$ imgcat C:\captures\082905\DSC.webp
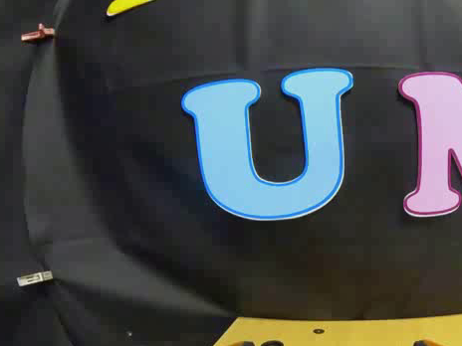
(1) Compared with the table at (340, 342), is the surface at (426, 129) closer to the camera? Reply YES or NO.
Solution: YES
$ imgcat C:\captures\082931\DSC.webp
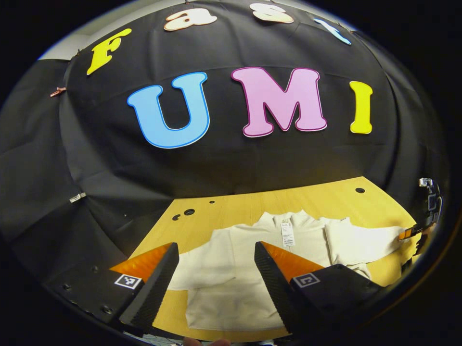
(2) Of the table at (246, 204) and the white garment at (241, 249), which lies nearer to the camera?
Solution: the white garment
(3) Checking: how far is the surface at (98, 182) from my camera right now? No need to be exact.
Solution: approx. 592 mm
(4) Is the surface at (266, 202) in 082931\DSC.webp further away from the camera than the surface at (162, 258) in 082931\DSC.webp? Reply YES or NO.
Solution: YES
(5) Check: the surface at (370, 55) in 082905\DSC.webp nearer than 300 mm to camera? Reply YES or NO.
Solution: NO
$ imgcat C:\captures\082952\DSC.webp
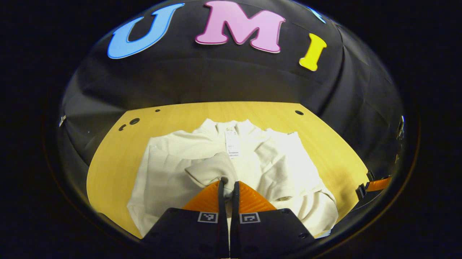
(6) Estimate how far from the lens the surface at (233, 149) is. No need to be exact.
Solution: approx. 322 mm
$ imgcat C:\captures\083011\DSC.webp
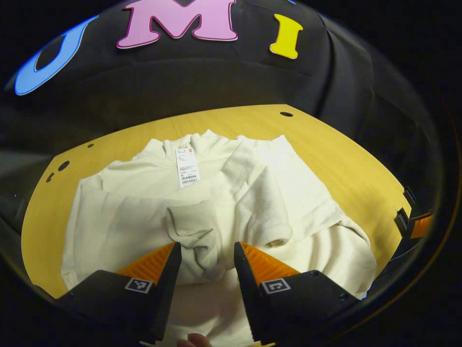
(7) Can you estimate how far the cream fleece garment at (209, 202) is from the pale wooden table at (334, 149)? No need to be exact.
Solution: approx. 418 mm
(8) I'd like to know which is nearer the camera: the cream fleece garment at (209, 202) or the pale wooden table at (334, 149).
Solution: the cream fleece garment
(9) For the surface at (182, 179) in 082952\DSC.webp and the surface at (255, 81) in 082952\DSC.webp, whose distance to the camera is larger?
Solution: the surface at (255, 81) in 082952\DSC.webp
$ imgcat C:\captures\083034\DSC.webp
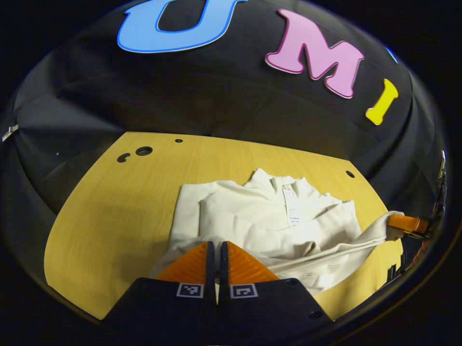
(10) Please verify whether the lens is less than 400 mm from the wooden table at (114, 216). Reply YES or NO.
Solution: YES
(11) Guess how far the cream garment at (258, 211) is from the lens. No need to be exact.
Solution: approx. 331 mm
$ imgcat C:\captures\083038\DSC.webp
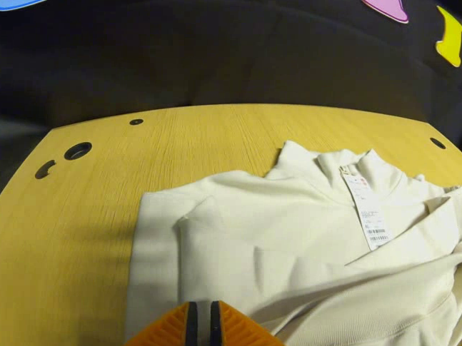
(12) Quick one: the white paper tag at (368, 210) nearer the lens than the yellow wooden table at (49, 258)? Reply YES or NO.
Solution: NO
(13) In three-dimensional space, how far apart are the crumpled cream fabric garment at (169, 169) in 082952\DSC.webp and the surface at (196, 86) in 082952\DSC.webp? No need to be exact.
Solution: approx. 426 mm
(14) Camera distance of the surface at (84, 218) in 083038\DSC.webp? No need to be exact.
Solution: approx. 236 mm
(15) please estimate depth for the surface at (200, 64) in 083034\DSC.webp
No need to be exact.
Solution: approx. 307 mm
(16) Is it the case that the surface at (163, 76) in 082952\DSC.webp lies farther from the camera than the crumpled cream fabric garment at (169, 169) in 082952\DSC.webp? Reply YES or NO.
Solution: YES
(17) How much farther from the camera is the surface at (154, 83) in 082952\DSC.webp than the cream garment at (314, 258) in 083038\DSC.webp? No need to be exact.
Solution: 208 mm
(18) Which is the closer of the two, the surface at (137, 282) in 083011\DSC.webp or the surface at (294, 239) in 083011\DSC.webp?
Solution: the surface at (137, 282) in 083011\DSC.webp
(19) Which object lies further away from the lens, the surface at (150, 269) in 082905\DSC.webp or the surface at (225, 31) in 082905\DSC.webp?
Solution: the surface at (150, 269) in 082905\DSC.webp
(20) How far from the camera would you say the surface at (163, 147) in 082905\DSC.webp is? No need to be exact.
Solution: approx. 718 mm
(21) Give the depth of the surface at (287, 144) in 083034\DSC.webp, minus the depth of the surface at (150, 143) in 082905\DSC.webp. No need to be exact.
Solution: -122 mm
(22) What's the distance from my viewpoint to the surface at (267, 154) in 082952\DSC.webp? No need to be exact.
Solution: approx. 277 mm
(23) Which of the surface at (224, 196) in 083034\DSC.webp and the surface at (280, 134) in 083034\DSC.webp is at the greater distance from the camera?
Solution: the surface at (280, 134) in 083034\DSC.webp
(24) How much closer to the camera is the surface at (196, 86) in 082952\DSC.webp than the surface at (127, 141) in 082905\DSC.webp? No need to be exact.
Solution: 267 mm
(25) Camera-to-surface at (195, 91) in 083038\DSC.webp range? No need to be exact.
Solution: approx. 455 mm
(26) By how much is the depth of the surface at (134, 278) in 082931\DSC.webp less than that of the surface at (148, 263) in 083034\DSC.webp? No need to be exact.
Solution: 128 mm
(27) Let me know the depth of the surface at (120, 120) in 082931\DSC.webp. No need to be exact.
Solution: approx. 525 mm
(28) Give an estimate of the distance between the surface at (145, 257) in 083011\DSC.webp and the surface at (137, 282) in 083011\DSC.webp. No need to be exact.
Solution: approx. 42 mm
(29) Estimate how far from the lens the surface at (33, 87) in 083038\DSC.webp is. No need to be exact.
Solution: approx. 313 mm
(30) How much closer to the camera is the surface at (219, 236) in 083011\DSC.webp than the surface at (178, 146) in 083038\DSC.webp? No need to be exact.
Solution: 188 mm
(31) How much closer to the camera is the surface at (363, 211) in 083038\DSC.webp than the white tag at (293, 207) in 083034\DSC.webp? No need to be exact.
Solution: 110 mm
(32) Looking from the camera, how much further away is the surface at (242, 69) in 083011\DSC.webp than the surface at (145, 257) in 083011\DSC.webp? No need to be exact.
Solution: approx. 343 mm
